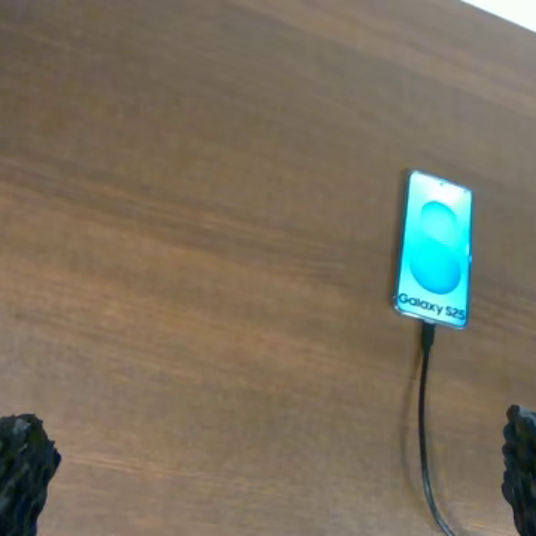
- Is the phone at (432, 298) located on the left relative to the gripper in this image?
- no
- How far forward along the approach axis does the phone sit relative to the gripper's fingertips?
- around 298 mm
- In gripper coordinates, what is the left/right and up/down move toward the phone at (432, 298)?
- 131 mm right, 138 mm down
